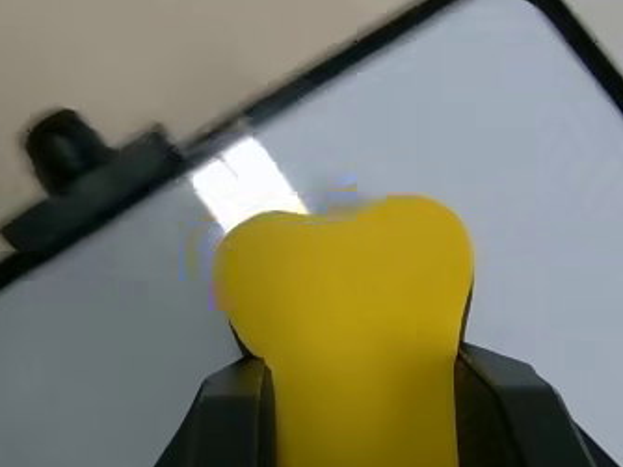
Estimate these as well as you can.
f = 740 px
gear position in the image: Not found.
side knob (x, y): [67, 149]
